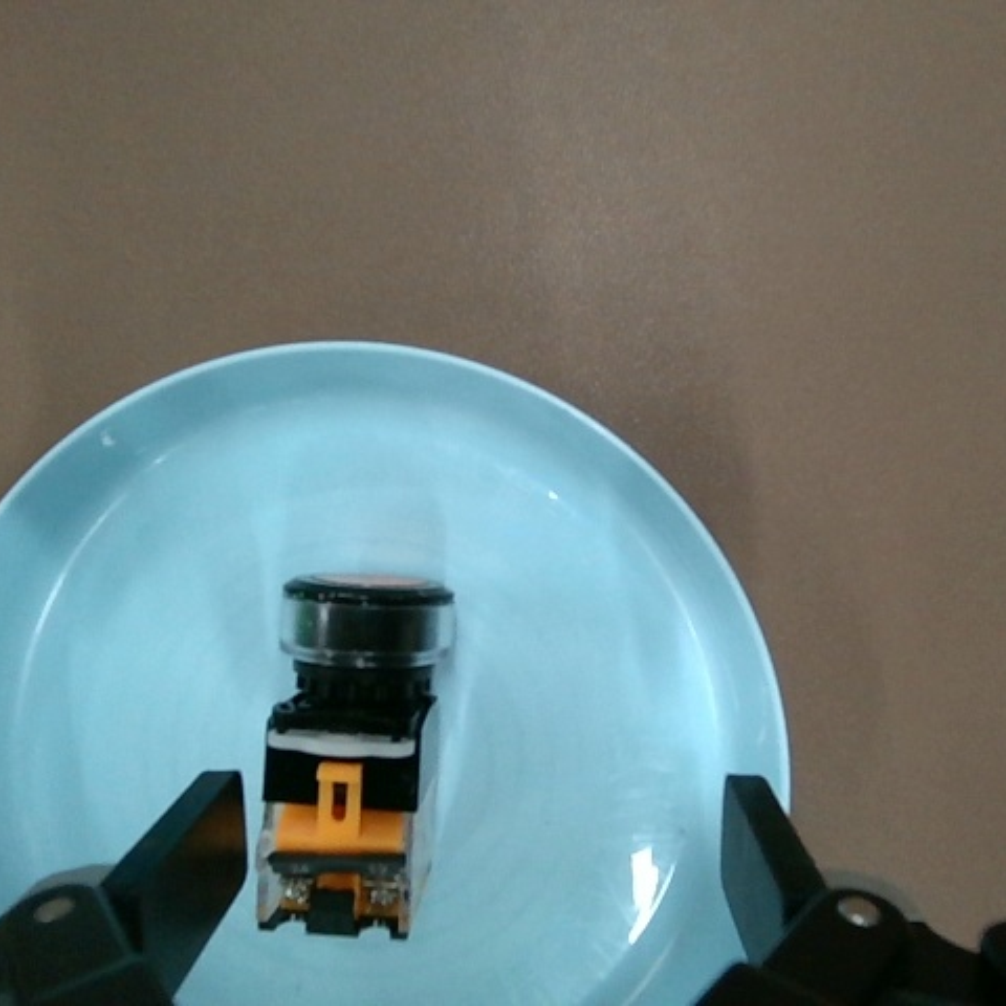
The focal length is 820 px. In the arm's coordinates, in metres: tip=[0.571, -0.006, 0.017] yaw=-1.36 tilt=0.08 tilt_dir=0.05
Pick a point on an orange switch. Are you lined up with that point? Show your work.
Orange switch: pixel (353, 753)
Spot straight below the gripper: (488, 782)
Offset right in the picture ~ -0.023 m
Offset up in the picture ~ 0.018 m
Picture right, in the arm's axes = (cos(yaw), sin(yaw)) = (cos(-1.36), sin(-1.36)) = (0.209, -0.978)
Picture up, in the arm's axes = (-sin(yaw), cos(yaw)) = (0.978, 0.209)
Move = offset right * picture right + offset up * picture up = -0.023 * (0.209, -0.978) + 0.018 * (0.978, 0.209) = (0.013, 0.026) m
Target = tip + move = (0.571, -0.006) + (0.013, 0.026) = (0.584, 0.020) m
Length of the move = sqrt(0.013**2 + 0.026**2) = 0.029 m
Lined up (within 0.02 m)? 0.029 >= 0.02, so no
